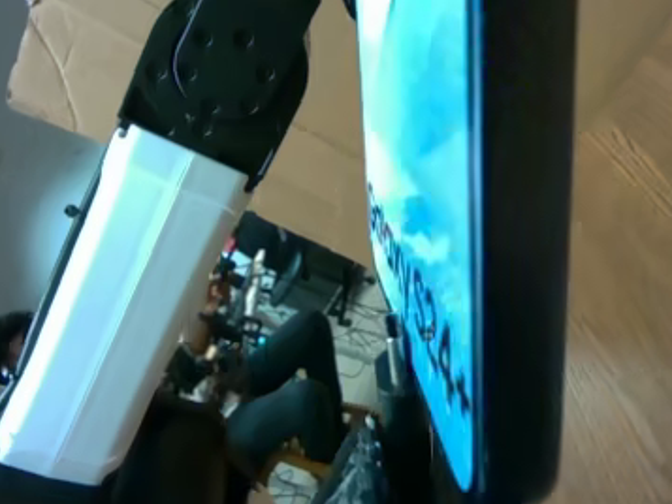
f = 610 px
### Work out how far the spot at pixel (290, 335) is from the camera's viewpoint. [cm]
255.2 cm.

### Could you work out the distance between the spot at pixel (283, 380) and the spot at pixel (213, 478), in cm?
213.9 cm.

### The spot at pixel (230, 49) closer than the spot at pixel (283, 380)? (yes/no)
Yes.

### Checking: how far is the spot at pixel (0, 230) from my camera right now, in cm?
477.0 cm.

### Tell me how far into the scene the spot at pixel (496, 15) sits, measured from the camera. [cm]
4.5 cm.

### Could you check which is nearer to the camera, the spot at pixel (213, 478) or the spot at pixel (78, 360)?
The spot at pixel (78, 360).

